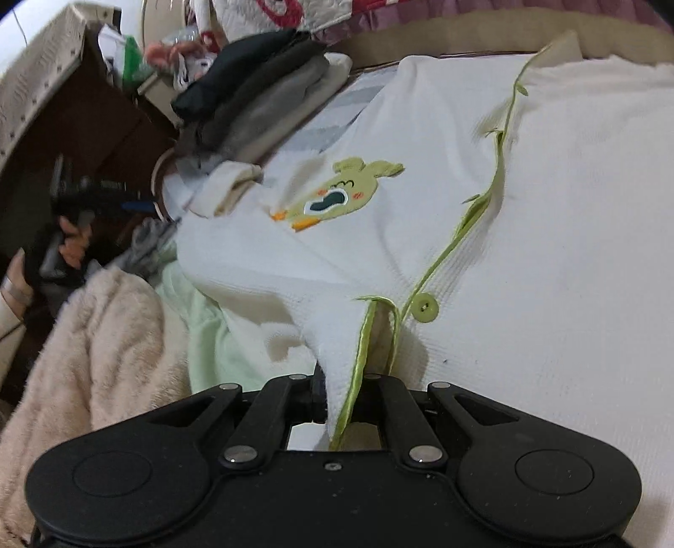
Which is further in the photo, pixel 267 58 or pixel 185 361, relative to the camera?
pixel 267 58

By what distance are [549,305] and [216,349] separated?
246mm

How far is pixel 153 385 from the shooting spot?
0.249 metres

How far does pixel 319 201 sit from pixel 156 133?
2.615 feet

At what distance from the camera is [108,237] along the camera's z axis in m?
0.778

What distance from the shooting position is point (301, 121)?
1.923 feet

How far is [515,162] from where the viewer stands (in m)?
0.224

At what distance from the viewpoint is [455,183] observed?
0.250 metres

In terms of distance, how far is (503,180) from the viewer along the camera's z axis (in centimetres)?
22.1

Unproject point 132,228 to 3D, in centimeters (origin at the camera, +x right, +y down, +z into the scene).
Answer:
(-59.9, -19.5, 80.5)

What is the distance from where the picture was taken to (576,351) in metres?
0.130

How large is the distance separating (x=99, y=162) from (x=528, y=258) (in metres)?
1.034

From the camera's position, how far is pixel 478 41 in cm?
36.8

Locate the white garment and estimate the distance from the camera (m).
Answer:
[527,211], 0.196 m

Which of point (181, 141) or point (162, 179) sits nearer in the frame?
point (181, 141)

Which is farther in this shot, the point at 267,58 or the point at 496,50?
the point at 267,58

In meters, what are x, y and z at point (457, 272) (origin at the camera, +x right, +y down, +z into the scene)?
(0.084, -0.013, 0.194)

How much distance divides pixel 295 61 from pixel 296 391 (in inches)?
25.21
